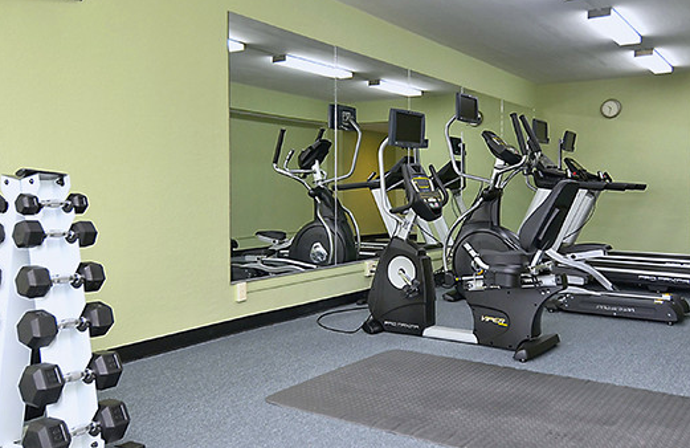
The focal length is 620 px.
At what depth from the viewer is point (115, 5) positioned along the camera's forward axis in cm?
369

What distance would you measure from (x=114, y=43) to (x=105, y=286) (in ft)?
4.68

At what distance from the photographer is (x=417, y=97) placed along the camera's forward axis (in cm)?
660

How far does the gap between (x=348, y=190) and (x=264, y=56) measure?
1.44 meters

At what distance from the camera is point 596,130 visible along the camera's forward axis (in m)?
8.95

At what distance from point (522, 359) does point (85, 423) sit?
7.99ft

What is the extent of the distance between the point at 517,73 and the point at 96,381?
7586 mm

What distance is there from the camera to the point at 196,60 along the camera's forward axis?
418cm

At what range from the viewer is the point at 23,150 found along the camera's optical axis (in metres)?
3.26

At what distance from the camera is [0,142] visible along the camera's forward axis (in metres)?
3.17

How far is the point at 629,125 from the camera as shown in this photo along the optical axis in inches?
341

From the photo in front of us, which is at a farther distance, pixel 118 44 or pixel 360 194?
pixel 360 194

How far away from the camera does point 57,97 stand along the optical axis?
3.41 metres

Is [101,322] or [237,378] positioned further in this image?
[237,378]

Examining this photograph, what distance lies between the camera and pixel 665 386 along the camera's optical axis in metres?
3.22

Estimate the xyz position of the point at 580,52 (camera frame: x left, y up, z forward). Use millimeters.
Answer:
(-2792, 2030, 7136)

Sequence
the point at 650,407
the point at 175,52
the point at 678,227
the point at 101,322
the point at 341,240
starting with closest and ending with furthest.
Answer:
1. the point at 101,322
2. the point at 650,407
3. the point at 175,52
4. the point at 341,240
5. the point at 678,227

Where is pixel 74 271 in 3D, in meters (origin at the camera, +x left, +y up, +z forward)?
(0.98, -0.17, 2.32)

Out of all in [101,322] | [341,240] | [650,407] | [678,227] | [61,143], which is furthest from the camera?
[678,227]

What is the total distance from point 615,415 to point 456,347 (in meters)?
1.38

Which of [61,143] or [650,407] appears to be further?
[61,143]

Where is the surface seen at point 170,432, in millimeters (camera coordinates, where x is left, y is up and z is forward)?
(733, -877, 2694)

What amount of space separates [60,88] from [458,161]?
14.4 feet
